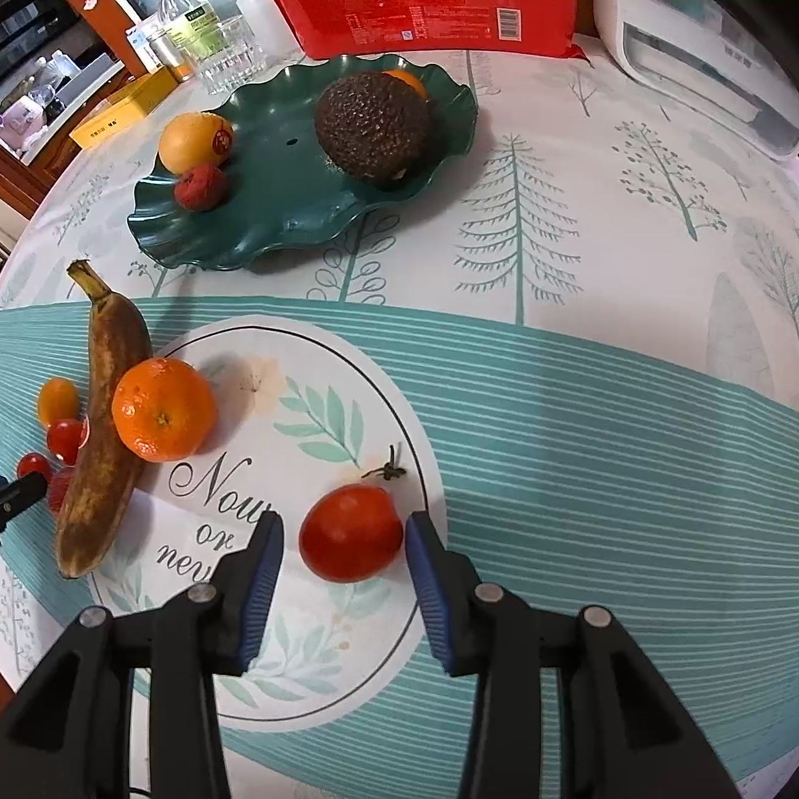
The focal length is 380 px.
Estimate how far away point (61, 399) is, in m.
0.186
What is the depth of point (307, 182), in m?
0.190
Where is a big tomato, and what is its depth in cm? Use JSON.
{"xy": [350, 532], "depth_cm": 11.8}
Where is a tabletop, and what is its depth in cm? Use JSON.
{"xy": [589, 431], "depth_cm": 12.7}
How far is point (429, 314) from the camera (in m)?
0.156
